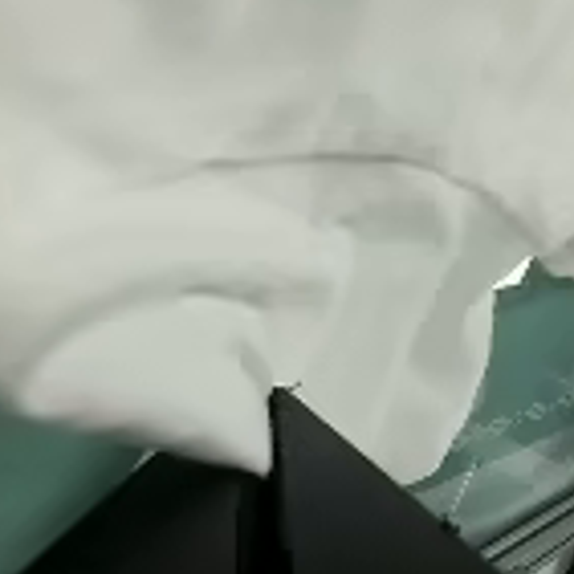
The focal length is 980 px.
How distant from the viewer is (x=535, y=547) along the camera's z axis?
50.7 cm

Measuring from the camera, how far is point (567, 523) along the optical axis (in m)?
0.535

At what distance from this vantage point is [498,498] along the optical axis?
0.418 meters

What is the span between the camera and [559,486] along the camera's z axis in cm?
48.5

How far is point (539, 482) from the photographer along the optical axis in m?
0.453
